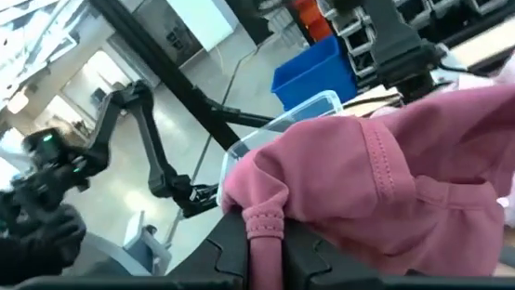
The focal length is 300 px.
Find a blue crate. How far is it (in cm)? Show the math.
Position in the image: (317, 72)
Opposite edges: (279, 99), (348, 63)
Span in the image = sqrt((348 - 279)^2 + (99 - 63)^2) = 78 px
Actual span ≈ 52.8 cm
Depth = focal length * actual span / span in the image = 300 * 52.8 / 78 = 203.1 cm
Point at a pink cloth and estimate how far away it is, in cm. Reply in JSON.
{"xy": [405, 227], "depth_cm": 10.3}
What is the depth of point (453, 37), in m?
1.76
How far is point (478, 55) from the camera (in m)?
0.56
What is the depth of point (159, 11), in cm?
509.9
